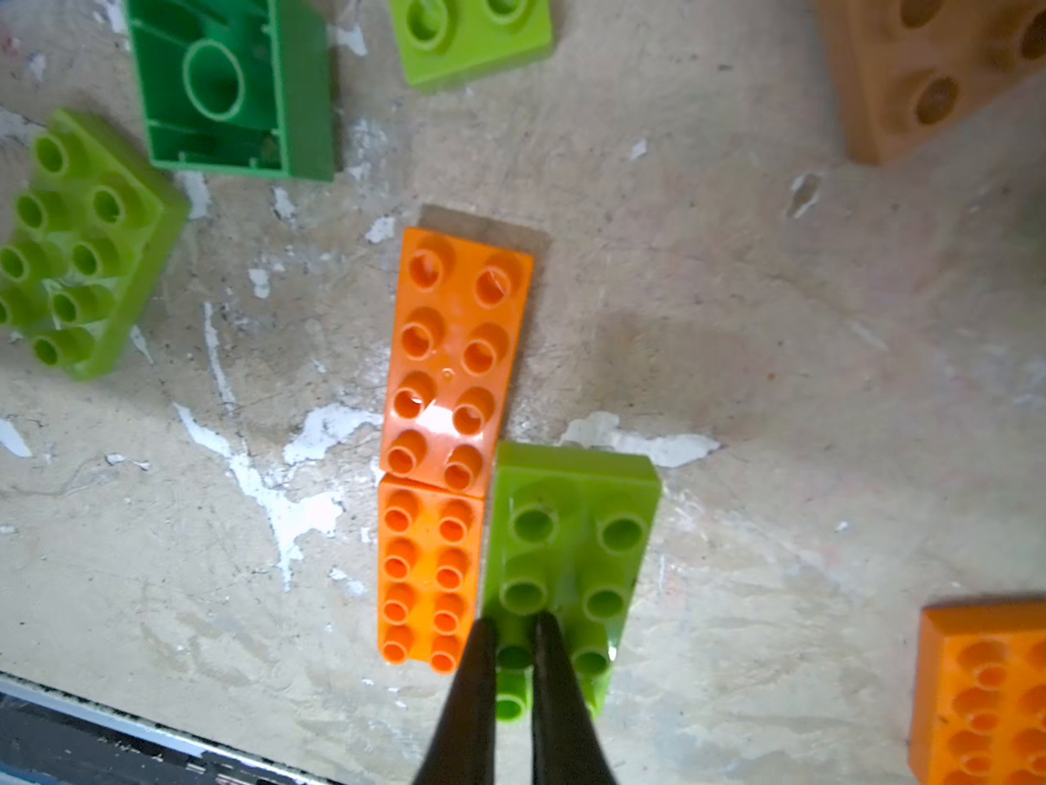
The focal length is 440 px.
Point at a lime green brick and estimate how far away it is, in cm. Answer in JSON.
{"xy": [568, 545], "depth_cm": 8.6}
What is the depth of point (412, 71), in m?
0.093
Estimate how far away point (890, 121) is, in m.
0.083
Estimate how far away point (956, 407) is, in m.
0.109
